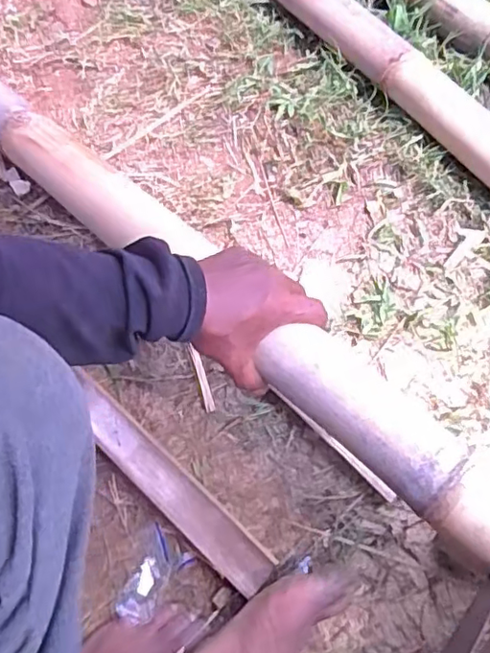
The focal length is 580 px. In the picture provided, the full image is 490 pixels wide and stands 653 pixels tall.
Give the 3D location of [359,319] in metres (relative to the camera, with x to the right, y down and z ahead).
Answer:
(0.139, -0.009, 0.695)

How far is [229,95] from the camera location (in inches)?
34.33

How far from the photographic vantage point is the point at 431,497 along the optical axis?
1.430 ft

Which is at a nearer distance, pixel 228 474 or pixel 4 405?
pixel 4 405

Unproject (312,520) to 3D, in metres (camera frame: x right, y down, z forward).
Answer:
(0.070, 0.195, 0.612)

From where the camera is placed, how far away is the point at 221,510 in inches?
24.01

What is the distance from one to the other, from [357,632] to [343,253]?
42.2cm

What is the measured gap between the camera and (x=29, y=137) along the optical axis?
2.207ft

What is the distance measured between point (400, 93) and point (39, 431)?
68.9 centimetres

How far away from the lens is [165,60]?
920 mm

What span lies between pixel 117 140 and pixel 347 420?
0.59 metres

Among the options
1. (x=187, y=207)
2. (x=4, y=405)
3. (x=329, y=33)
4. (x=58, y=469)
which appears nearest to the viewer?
(x=4, y=405)

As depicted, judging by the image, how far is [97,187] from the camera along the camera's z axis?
0.63 m

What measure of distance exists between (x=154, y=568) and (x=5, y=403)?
1.197 ft

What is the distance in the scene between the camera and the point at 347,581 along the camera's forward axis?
0.53 meters

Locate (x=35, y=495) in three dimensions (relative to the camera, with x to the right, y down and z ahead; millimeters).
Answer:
(-105, 84, 317)

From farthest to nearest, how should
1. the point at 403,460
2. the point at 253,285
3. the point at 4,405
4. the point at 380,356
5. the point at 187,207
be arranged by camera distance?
1. the point at 187,207
2. the point at 380,356
3. the point at 253,285
4. the point at 403,460
5. the point at 4,405

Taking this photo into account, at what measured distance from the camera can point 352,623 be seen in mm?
579

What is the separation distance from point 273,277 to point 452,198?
0.39 meters

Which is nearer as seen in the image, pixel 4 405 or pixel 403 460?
pixel 4 405

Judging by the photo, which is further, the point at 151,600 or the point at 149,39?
the point at 149,39

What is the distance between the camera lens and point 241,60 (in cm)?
90.6

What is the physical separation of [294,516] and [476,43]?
0.73 metres
